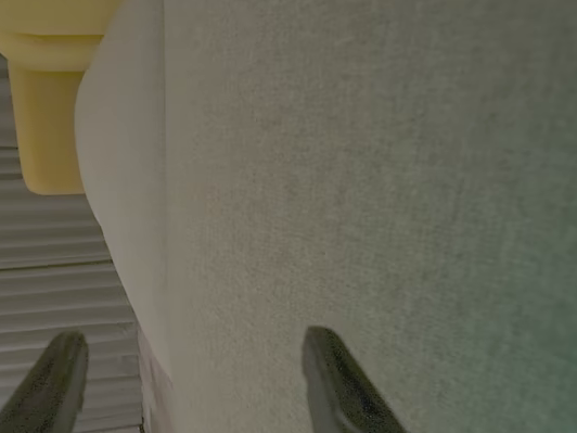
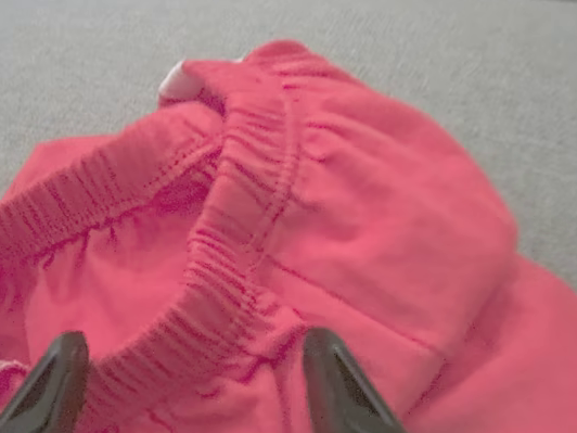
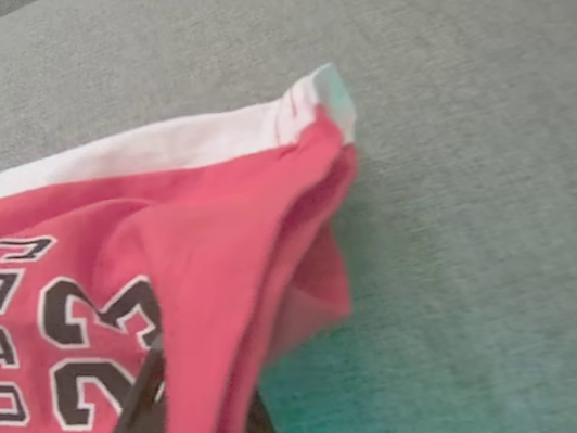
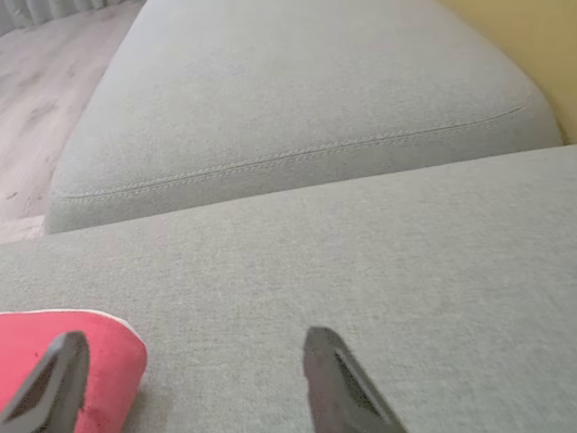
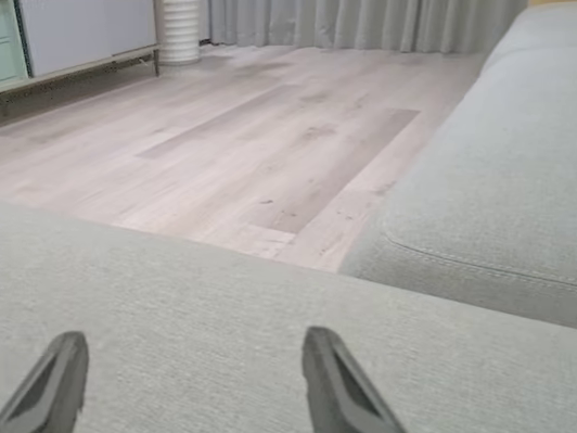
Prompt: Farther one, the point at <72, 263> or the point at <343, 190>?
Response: the point at <343, 190>

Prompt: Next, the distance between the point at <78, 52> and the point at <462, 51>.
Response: around 222.8cm

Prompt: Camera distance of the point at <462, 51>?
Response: around 352.4cm

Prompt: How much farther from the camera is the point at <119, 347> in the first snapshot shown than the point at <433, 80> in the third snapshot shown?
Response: 370.8cm

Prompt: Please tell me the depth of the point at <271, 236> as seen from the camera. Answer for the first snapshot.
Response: around 19.8cm

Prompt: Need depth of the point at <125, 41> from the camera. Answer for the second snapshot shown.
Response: around 28.3cm

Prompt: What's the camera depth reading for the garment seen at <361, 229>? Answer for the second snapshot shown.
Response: around 12.1cm

